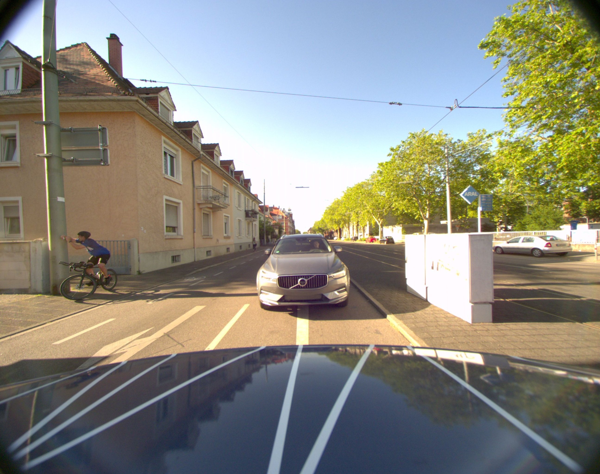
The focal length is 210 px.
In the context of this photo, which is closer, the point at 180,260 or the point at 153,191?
the point at 153,191

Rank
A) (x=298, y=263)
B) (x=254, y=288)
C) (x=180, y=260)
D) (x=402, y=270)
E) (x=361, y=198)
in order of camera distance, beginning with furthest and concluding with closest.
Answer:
(x=361, y=198)
(x=180, y=260)
(x=402, y=270)
(x=298, y=263)
(x=254, y=288)

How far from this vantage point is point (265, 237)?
38.9 m

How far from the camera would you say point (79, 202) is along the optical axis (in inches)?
361

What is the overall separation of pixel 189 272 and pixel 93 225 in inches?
174

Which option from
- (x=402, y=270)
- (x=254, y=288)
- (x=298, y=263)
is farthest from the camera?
(x=402, y=270)

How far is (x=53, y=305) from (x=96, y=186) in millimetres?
5999

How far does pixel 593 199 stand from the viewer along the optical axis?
40094mm

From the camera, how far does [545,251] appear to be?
43.4 feet

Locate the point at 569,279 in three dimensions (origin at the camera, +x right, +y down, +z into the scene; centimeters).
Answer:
(844, 127, 663)

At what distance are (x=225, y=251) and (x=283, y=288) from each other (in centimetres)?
1681

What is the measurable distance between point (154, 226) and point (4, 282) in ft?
16.4

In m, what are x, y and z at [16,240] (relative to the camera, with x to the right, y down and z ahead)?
(-12.59, 0.07, 9.32)

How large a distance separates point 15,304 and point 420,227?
164ft

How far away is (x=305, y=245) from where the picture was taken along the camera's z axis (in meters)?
5.64

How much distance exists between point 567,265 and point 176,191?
67.8ft

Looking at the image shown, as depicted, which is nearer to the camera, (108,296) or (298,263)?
(298,263)

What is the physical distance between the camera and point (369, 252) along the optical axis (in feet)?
61.1

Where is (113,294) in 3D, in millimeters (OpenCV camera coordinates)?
(-5936, 1757, 6676)

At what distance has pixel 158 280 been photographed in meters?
8.82

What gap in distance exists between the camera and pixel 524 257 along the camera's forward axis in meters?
14.7

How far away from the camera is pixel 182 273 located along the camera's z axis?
1016 centimetres

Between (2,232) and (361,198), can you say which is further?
(361,198)
